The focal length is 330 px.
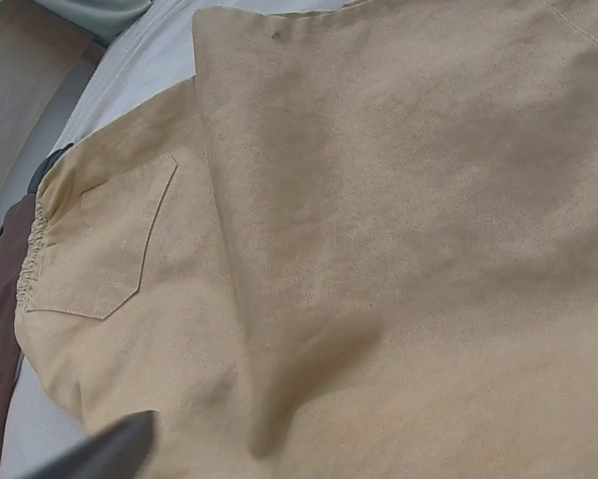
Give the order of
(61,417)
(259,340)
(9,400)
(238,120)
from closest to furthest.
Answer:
1. (259,340)
2. (238,120)
3. (61,417)
4. (9,400)

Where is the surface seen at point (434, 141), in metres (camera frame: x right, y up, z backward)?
(0.047, 0.033, -0.109)

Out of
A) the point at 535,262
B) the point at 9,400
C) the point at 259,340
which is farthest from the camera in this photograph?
the point at 9,400

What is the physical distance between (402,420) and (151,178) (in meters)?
0.202

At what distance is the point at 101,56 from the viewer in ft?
3.572

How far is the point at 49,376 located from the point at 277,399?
155 millimetres

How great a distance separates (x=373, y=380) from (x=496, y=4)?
0.494ft

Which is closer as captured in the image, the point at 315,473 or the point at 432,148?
the point at 315,473

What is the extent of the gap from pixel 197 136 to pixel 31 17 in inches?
53.27

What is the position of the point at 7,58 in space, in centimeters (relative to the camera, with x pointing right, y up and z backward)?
(-96.0, 62.1, -78.0)

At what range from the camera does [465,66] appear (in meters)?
0.111

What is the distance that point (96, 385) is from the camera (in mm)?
128

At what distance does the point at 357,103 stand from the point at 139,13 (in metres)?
1.250

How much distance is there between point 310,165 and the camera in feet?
0.409

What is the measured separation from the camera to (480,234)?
0.089 m

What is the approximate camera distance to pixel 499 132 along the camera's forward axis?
0.313 ft

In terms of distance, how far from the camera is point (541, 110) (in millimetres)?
88

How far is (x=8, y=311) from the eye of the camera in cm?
33.2

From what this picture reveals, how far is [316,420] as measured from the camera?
95mm

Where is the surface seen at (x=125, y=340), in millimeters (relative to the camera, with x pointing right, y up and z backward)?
(-82, -48, -142)

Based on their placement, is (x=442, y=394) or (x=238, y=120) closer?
(x=442, y=394)

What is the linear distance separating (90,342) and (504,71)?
223 mm

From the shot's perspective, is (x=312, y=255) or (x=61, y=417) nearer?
(x=312, y=255)
